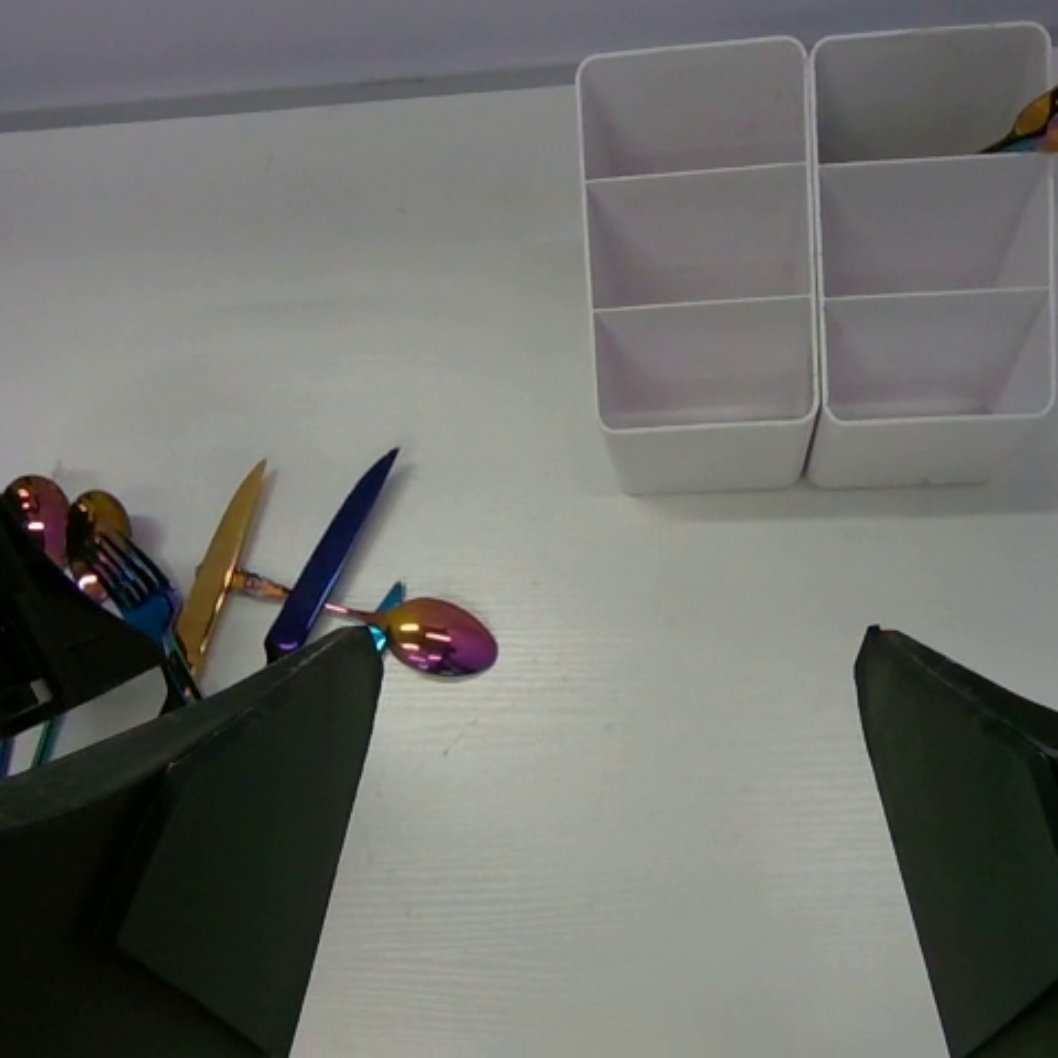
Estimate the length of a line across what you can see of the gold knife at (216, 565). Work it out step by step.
Physical size ≈ 9.7 cm
Edge pixels: (186, 657), (247, 475)
Size in pixels = √((247 - 186)² + (657 - 475)²) = 192 px
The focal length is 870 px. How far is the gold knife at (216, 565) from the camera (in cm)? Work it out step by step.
Distance from the camera = focal length · physical size / size in pixels = 870 · 9.7 / 192 = 44.0 cm
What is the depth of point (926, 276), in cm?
41.7
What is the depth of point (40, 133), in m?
0.570
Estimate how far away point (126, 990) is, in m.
0.076
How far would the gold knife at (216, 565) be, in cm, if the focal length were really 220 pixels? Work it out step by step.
Distance from the camera = focal length · physical size / size in pixels = 220 · 9.7 / 192 = 11.1 cm
